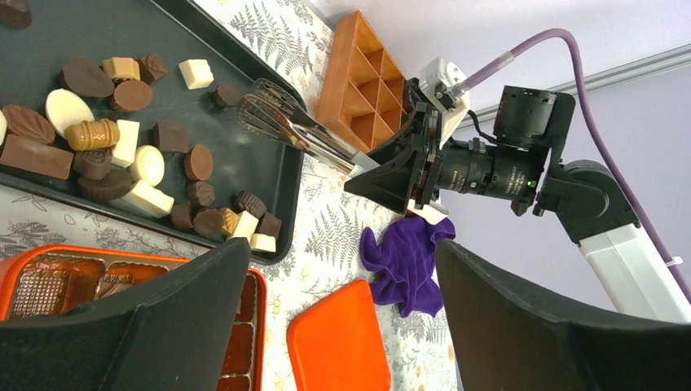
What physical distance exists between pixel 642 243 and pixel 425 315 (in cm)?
46.5

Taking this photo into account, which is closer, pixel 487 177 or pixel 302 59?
pixel 487 177

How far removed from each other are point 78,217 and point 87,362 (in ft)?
0.86

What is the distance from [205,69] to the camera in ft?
1.19

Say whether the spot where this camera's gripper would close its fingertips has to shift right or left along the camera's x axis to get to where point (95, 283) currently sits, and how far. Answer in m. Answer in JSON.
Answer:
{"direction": "left", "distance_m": 0.170}

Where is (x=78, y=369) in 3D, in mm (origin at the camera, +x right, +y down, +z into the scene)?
(-43, 27, 55)

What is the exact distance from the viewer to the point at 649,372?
49 mm

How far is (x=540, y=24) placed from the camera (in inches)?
26.50

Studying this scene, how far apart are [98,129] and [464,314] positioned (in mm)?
279

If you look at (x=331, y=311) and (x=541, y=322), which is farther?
(x=331, y=311)

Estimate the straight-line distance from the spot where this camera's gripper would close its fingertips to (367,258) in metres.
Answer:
0.43

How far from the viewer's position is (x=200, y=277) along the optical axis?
0.10 metres

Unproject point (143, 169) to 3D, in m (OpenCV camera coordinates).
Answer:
(-0.174, -0.025, 0.296)

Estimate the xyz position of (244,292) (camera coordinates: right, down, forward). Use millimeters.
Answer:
(-97, 87, 327)

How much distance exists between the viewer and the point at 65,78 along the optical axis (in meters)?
0.26

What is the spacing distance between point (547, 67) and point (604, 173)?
1.927ft

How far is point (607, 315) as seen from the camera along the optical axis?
0.07 metres

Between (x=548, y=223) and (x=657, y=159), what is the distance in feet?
0.81

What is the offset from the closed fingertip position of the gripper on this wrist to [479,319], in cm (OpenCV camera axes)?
(4.0, 1.6, -4.9)

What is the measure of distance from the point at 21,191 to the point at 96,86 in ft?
0.31

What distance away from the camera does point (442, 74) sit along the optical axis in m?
0.32

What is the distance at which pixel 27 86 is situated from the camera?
0.825 feet

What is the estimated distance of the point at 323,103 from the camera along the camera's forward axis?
54.0cm

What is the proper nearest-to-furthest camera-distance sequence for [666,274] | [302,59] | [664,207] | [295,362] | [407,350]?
[666,274], [295,362], [302,59], [407,350], [664,207]

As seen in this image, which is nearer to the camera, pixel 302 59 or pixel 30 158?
pixel 30 158

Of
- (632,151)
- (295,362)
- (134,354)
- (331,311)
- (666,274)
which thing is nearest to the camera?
(134,354)

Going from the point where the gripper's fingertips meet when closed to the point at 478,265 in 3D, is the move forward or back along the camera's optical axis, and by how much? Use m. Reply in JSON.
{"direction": "back", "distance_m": 0.042}
